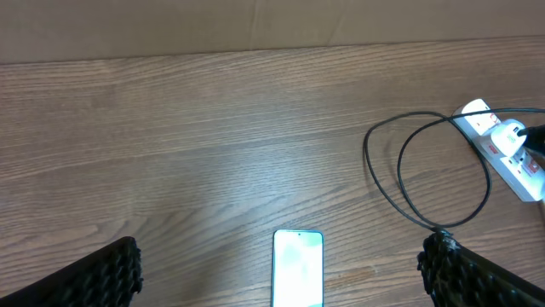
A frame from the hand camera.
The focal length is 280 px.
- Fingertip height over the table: 32.9 cm
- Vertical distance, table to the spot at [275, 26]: 6.2 cm
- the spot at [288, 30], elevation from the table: 5.1 cm
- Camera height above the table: 42.9 cm
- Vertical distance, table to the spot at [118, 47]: 2.9 cm
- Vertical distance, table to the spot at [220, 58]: 0.0 cm
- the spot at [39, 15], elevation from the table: 10.0 cm
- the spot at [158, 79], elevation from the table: 0.0 cm
